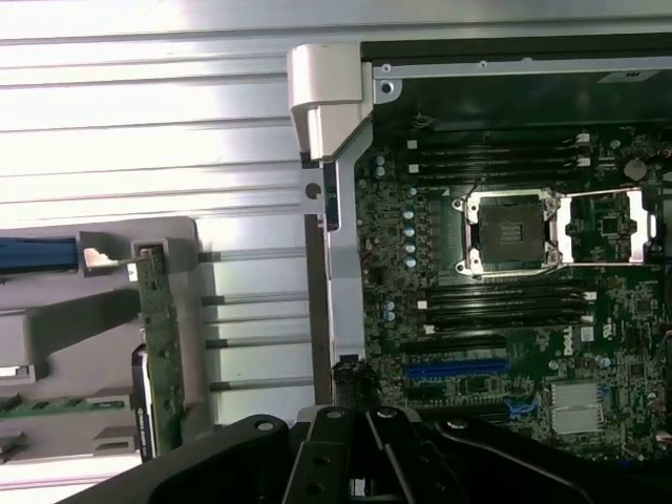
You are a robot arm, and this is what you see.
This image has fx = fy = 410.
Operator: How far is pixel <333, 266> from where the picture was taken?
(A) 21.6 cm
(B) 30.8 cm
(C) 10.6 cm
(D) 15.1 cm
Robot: (A)
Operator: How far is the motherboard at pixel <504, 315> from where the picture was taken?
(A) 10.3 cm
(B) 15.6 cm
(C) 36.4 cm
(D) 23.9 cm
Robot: (C)
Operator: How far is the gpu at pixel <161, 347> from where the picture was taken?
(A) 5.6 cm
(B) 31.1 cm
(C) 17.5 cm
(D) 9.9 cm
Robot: (B)
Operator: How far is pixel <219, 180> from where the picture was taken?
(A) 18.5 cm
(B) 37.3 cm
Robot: (B)
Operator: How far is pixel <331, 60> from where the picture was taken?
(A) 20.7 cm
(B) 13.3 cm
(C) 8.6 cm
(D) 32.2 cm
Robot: (A)
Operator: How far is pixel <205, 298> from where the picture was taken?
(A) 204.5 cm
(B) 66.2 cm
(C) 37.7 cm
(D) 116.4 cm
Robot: (C)
